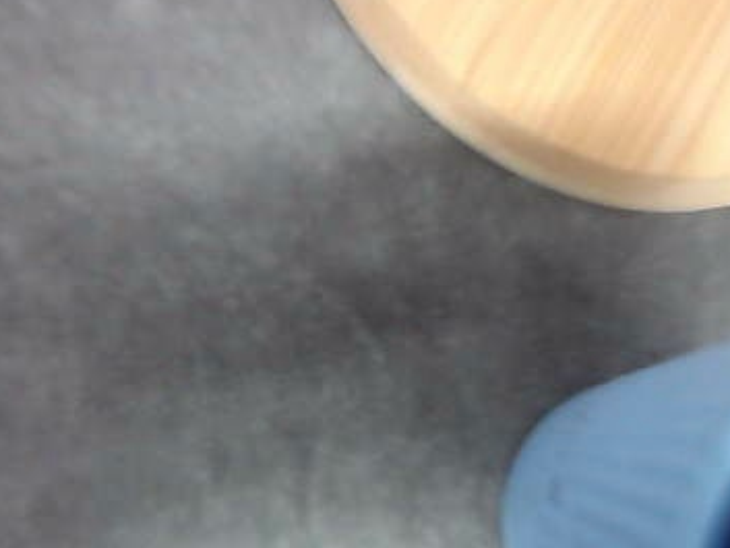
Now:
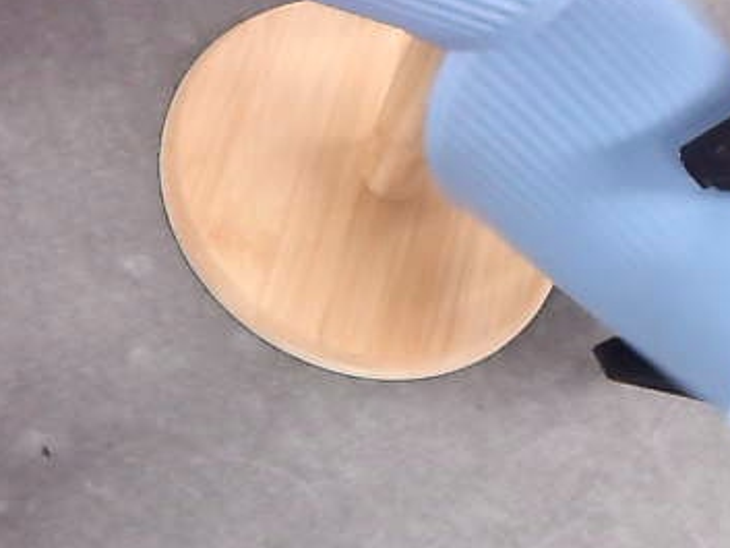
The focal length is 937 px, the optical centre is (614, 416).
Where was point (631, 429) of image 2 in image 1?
out of view
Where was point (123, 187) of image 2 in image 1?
out of view
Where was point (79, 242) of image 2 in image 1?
out of view
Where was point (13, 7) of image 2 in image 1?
out of view
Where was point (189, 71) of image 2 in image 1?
out of view
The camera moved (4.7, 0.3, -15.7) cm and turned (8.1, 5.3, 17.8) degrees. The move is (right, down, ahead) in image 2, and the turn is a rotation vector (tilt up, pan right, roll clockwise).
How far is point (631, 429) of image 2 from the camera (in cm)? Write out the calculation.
Same point in image 1: out of view, so can't triangulate
Depth: about 39.5 cm
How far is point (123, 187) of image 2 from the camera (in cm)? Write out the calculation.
Same point in image 1: out of view, so can't triangulate
Depth: about 33.2 cm
